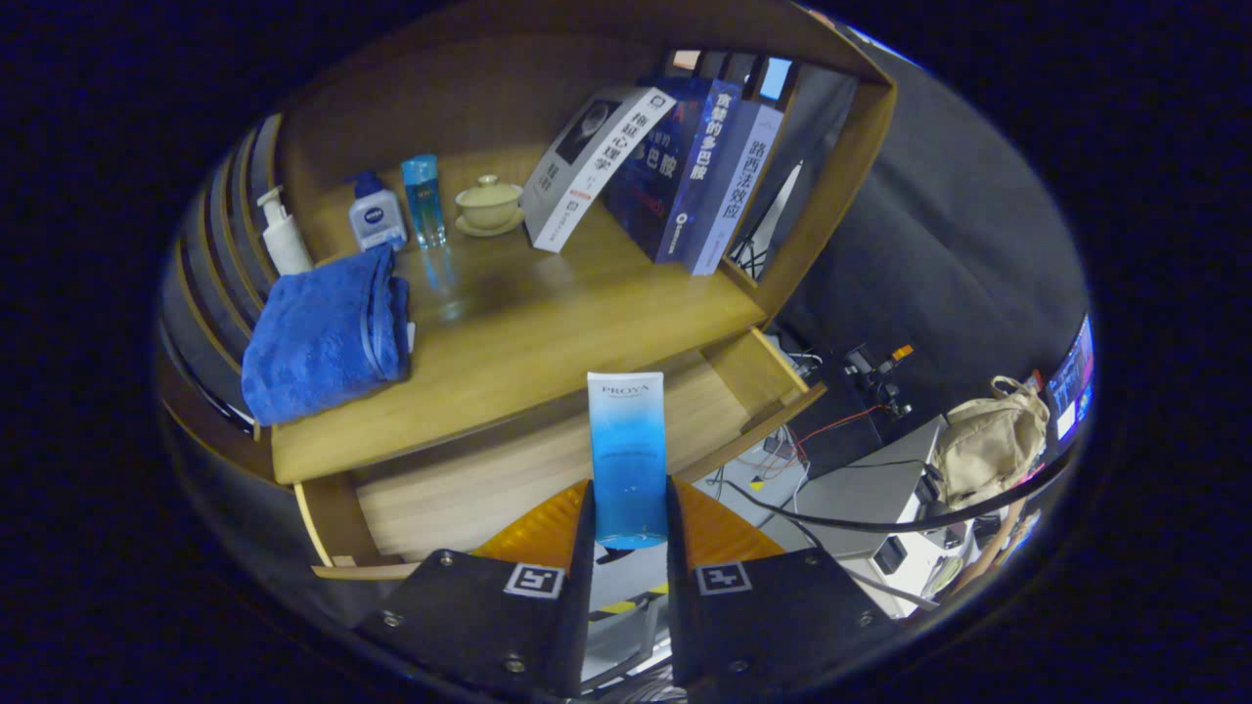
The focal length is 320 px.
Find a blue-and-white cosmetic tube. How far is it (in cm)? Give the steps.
Position in the image: (623, 394)
Endpoints: (592, 461), (665, 458)
Size in pixels = sqrt((665 - 592)^2 + (461 - 458)^2) = 73 px
Actual size ≈ 3.5 cm
Distance = focal length * actual size / size in pixels = 320 * 3.5 / 73 = 15.3 cm
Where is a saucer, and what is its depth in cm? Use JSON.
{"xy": [467, 228], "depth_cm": 32.4}
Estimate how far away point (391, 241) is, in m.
0.283
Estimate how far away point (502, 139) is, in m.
0.292
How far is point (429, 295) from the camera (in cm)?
27.3
